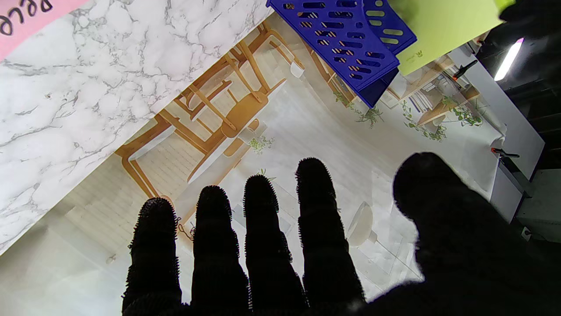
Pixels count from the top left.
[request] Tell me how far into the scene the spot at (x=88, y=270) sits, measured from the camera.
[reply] Somewhere near 42.6 centimeters.
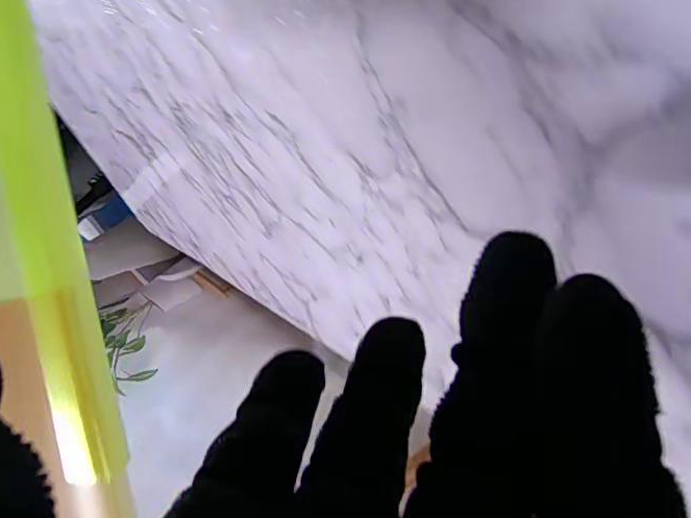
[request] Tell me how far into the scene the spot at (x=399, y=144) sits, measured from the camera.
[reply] Somewhere near 26.9 centimeters.
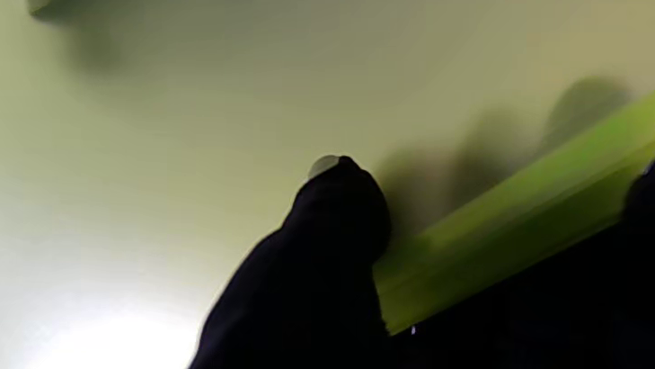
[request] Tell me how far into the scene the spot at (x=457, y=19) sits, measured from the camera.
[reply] Somewhere near 12.2 centimeters.
